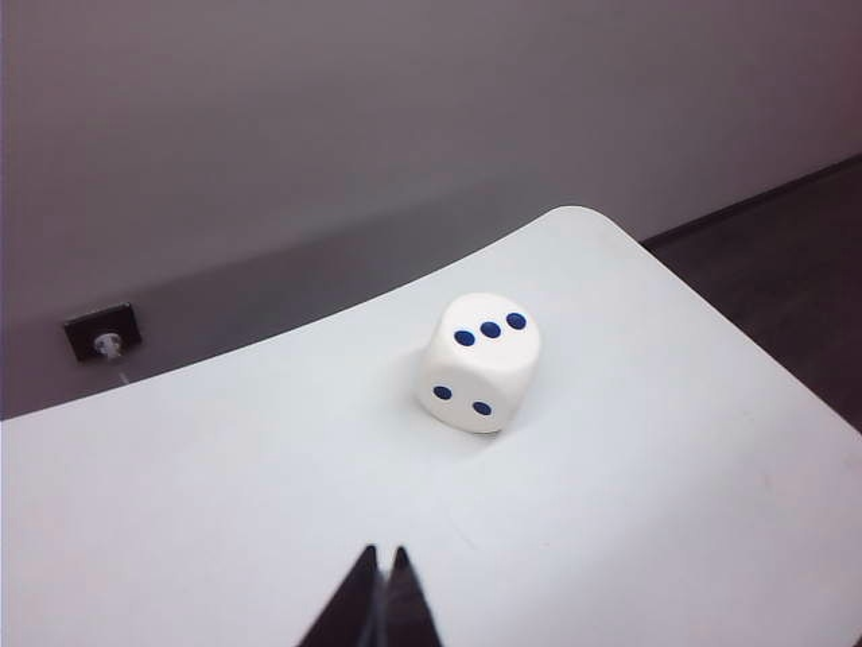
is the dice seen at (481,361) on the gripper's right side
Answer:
yes
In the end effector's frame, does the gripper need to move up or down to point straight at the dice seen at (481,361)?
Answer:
It's down.
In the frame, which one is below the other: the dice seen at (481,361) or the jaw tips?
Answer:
The jaw tips appear below the dice seen at (481,361) in the frame.
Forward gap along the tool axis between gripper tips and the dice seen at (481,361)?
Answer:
Something like 30.7 cm.
